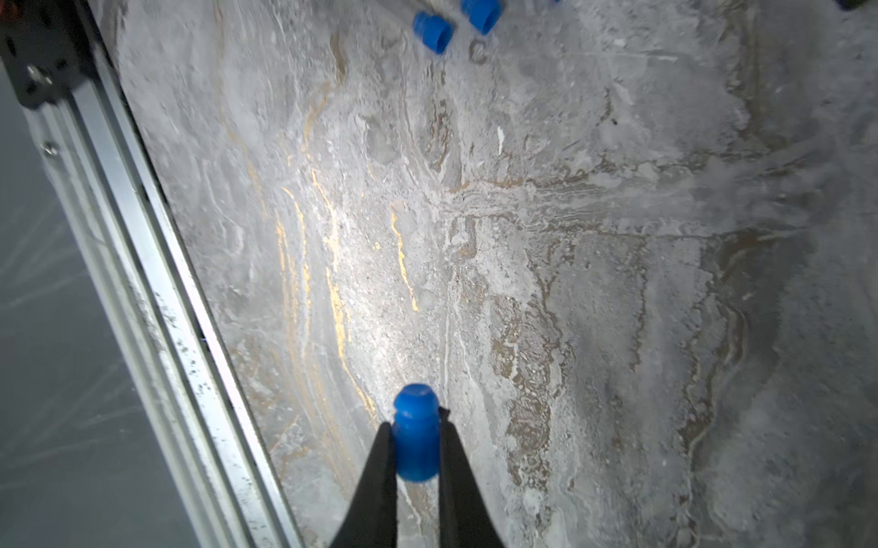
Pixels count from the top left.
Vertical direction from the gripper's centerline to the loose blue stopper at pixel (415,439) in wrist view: Up.
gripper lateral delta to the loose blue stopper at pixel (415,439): 0.3 centimetres to the left.
